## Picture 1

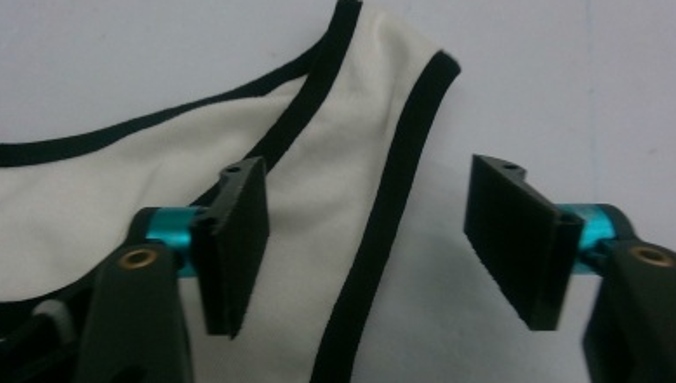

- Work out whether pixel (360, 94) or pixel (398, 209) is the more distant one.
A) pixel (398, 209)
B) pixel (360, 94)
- B
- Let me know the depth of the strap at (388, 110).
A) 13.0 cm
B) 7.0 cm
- A
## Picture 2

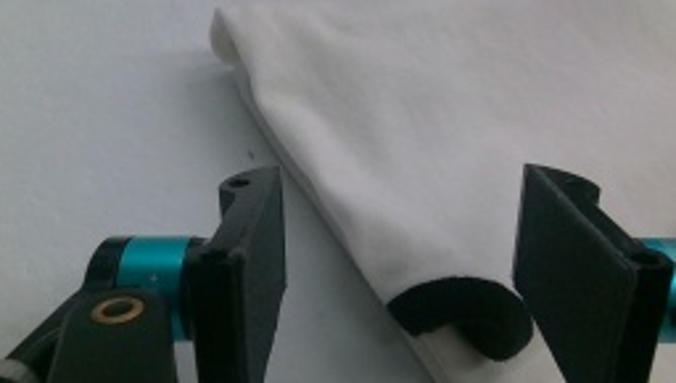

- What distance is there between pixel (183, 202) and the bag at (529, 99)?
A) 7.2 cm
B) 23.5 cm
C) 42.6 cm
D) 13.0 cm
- D
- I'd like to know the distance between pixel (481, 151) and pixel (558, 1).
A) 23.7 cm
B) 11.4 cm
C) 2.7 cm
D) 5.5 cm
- B
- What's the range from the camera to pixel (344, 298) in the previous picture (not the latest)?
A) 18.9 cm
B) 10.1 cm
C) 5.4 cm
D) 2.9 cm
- B
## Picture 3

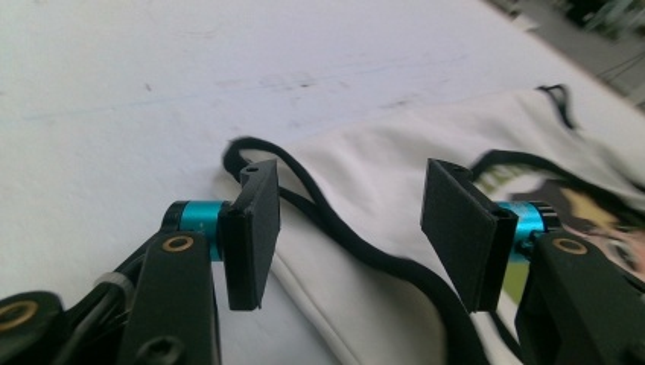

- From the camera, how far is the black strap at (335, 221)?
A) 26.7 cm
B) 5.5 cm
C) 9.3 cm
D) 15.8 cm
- D
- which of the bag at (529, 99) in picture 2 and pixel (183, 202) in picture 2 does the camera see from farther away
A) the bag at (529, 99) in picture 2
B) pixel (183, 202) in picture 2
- A
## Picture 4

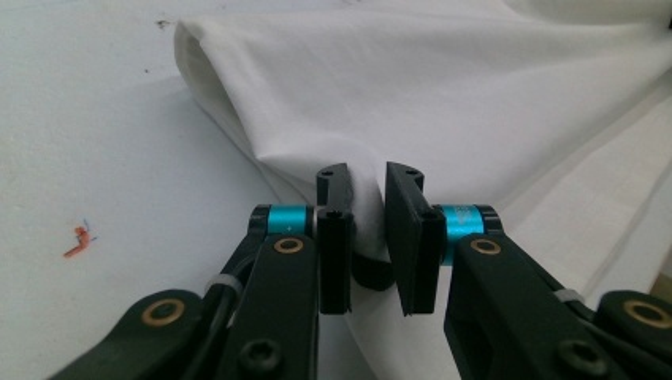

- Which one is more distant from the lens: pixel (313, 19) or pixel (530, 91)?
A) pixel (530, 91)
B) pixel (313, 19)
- A
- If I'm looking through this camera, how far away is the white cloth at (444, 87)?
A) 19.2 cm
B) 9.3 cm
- A
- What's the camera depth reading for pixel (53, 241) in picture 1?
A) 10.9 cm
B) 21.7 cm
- A
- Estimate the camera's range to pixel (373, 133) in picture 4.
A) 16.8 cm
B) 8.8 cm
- A
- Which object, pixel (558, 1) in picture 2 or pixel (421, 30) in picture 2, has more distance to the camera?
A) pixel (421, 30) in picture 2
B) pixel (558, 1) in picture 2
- B
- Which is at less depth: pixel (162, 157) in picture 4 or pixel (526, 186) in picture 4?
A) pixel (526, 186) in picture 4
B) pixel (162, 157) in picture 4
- B
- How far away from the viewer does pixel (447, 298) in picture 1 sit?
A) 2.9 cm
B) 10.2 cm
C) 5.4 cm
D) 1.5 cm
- B
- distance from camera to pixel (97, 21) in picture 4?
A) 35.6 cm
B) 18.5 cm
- B
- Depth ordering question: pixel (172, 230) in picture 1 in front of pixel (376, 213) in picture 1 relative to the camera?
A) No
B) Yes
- B
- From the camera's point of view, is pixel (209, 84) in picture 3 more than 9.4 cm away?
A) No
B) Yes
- B
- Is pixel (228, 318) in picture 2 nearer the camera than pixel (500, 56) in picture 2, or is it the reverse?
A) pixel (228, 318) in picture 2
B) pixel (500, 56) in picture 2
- A
